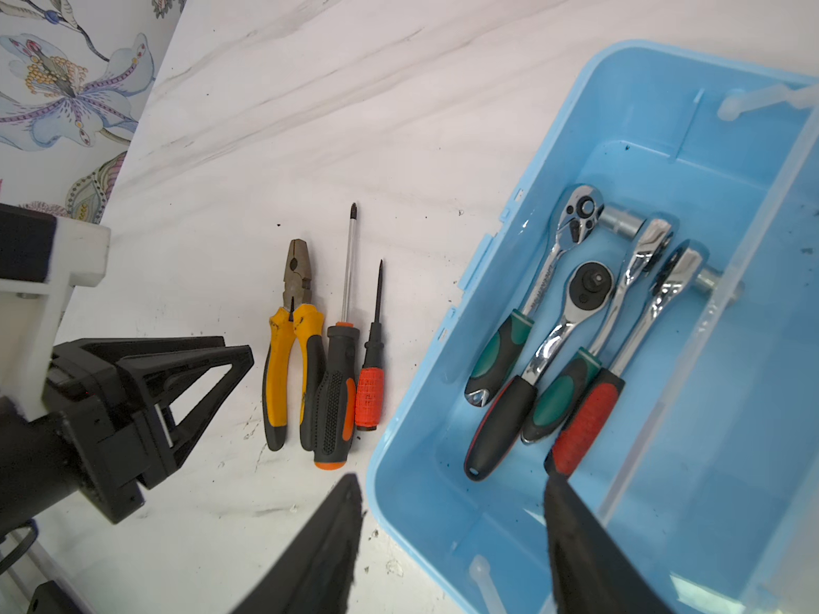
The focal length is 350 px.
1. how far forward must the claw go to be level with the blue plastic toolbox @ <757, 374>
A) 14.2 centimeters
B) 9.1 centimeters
B
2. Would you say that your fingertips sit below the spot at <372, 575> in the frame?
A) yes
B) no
B
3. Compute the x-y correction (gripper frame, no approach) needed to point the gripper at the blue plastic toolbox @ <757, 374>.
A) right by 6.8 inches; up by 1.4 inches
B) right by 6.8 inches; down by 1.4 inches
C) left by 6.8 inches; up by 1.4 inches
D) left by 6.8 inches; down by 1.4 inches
B
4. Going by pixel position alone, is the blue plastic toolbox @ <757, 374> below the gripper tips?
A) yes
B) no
B
